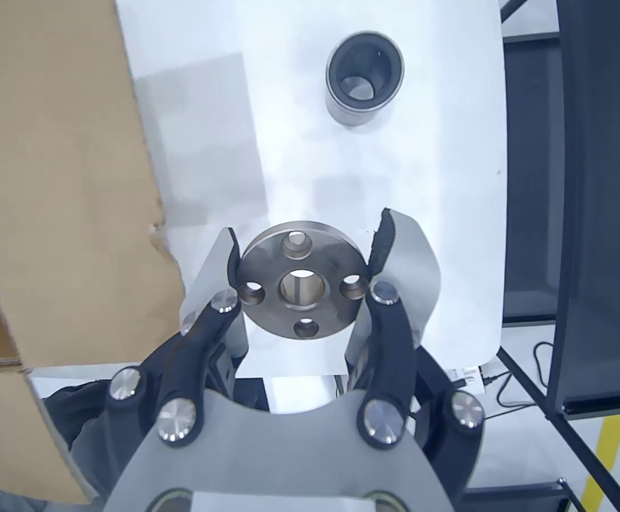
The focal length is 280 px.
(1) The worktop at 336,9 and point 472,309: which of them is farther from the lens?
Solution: Point 472,309
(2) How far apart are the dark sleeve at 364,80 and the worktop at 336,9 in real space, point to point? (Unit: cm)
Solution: 6.8 centimeters
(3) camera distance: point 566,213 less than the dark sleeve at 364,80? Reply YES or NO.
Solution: NO
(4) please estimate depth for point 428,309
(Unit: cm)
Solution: 8.6 centimeters
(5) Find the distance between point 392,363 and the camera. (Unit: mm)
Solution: 68 millimeters
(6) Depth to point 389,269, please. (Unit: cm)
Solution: 8.5 centimeters
